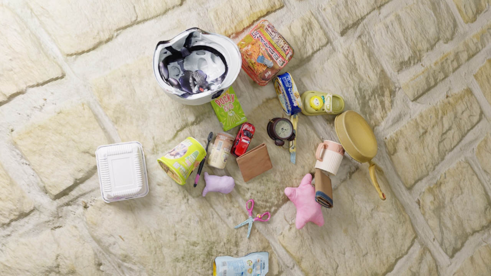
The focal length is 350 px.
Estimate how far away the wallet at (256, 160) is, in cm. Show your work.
Edges: (240, 170), (269, 154)
Physical size ≈ 10.9 cm
Apparent size = √((269 − 240)² + (170 − 154)²) = 33 px
Distance from the camera = focal length × physical size ÷ apparent size = 350 × 10.9 ÷ 33 = 115.6 cm
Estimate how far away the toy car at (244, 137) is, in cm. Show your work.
Edges: (250, 123), (235, 156)
Physical size ≈ 12.0 cm
Apparent size = √((250 − 235)² + (156 − 123)²) = 36 px
Distance from the camera = focal length × physical size ÷ apparent size = 350 × 12.0 ÷ 36 = 116.7 cm
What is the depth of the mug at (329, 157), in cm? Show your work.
Edges: (334, 141), (323, 171)
Physical size ≈ 11.2 cm
Apparent size = √((334 − 323)² + (171 − 141)²) = 32 px
Distance from the camera = focal length × physical size ÷ apparent size = 350 × 11.2 ÷ 32 = 122.5 cm
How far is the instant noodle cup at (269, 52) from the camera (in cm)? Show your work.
Edges: (281, 35), (245, 71)
Physical size ≈ 17.4 cm
Apparent size = √((281 − 245)² + (71 − 35)²) = 51 px
Distance from the camera = focal length × physical size ÷ apparent size = 350 × 17.4 ÷ 51 = 119.4 cm
